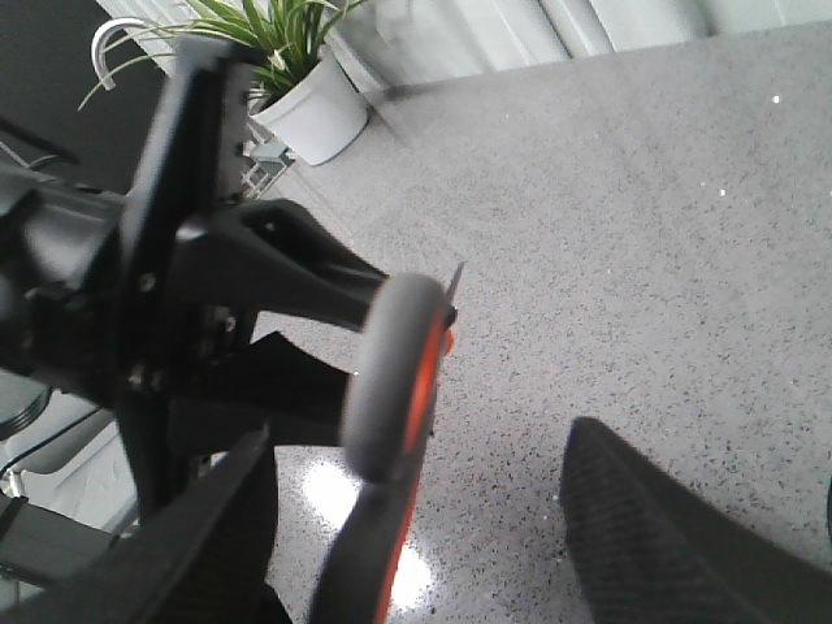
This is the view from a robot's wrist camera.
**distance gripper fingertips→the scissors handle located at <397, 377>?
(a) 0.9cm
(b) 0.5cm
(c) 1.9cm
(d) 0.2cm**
(c) 1.9cm

